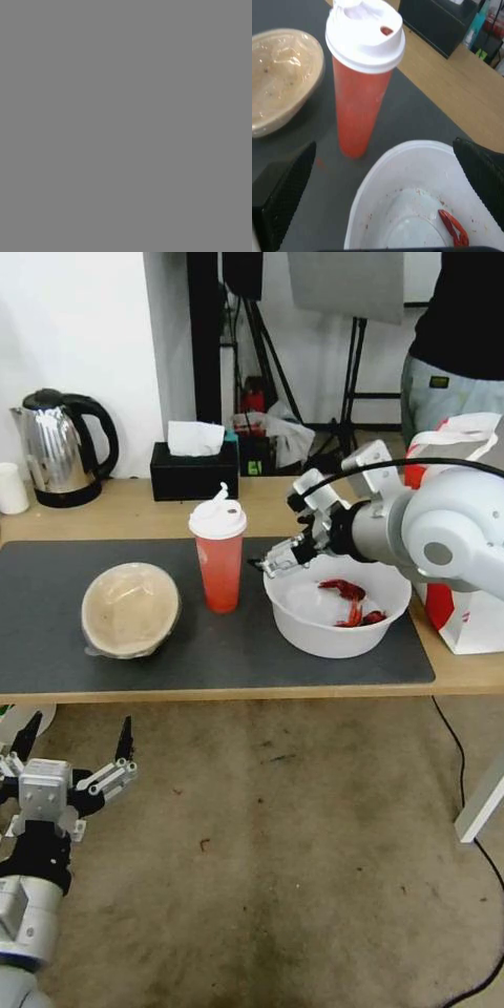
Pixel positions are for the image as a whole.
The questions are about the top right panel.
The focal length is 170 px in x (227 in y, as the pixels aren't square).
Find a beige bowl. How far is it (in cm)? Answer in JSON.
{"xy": [254, 84], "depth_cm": 31.7}
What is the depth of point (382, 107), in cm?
38.4
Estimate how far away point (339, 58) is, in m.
0.172
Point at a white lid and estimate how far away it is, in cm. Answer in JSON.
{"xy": [366, 40], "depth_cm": 16.4}
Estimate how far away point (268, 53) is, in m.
0.329
